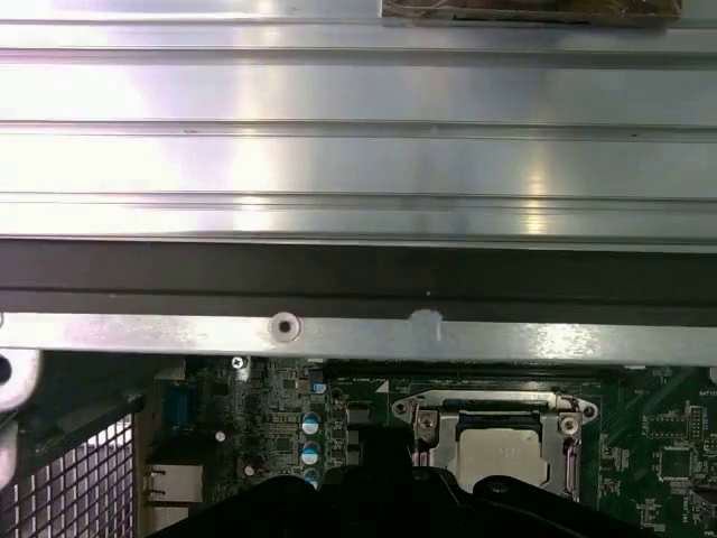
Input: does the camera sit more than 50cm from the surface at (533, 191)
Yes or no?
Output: no
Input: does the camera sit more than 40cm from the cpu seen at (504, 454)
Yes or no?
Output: no
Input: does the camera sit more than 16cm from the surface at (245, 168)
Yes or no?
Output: yes
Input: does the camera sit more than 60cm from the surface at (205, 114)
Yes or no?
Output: no
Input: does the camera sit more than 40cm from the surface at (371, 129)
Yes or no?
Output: no
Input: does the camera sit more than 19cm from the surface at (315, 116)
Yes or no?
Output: yes
